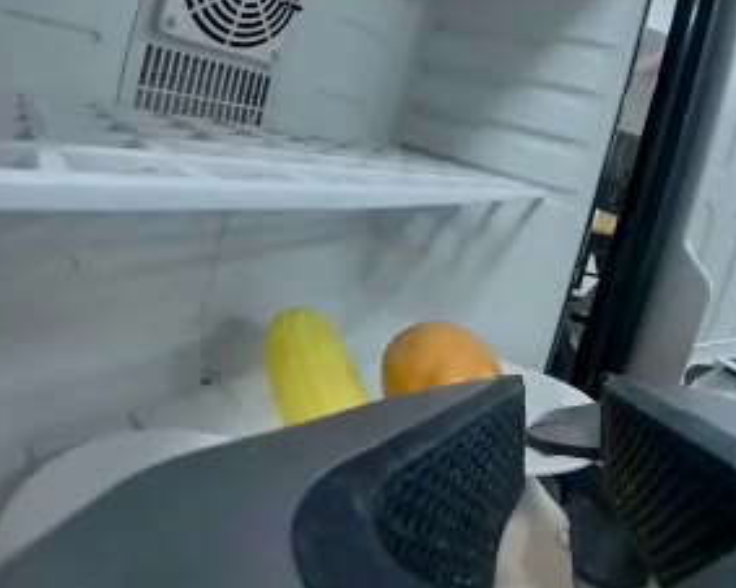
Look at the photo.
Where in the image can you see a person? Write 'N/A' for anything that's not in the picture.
N/A
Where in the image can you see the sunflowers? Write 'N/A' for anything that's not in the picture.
N/A
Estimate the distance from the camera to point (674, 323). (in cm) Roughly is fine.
~24 cm.
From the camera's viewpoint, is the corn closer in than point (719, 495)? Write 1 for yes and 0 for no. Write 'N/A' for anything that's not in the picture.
0
